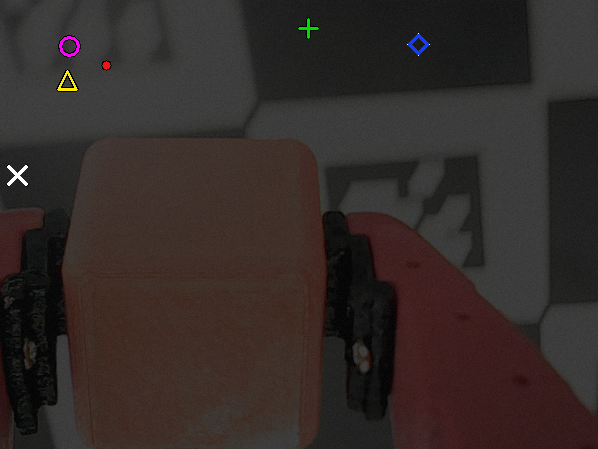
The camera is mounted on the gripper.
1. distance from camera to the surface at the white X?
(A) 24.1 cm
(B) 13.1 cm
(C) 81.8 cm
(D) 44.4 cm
B
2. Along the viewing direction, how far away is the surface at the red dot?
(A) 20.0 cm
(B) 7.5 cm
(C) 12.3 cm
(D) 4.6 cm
C
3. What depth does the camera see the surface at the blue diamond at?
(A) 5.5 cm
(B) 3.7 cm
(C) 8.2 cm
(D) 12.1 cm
D
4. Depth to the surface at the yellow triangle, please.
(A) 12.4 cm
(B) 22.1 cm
A
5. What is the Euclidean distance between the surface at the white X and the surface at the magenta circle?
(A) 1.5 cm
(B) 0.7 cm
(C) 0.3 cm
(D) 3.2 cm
D
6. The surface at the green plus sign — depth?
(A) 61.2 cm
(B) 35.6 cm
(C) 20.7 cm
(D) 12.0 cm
D
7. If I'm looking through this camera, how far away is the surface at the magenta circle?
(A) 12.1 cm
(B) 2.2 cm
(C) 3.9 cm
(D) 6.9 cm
A
